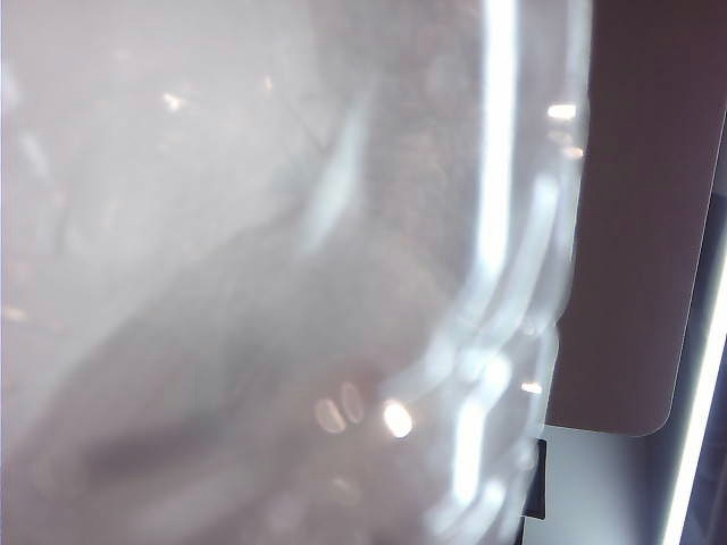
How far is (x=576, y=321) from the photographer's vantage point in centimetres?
51.6

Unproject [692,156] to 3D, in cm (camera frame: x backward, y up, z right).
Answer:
(-44.8, 9.9, 27.8)

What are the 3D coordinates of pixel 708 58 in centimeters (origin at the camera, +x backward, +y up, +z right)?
(-41.3, 17.0, 27.1)

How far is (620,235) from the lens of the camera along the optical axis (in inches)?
18.99

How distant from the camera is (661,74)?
1.399ft

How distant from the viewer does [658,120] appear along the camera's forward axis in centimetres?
44.1

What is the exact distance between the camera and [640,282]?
0.496 m

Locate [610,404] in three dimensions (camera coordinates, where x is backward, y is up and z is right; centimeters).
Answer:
(-54.5, -14.1, 25.3)

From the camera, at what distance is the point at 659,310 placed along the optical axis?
50.4 centimetres

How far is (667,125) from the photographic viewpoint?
44.1 centimetres

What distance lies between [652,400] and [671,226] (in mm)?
187

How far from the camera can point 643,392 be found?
0.536 meters

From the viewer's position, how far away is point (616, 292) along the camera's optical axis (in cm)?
50.2

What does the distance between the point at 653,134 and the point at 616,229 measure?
88mm

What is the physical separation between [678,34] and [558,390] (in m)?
0.345
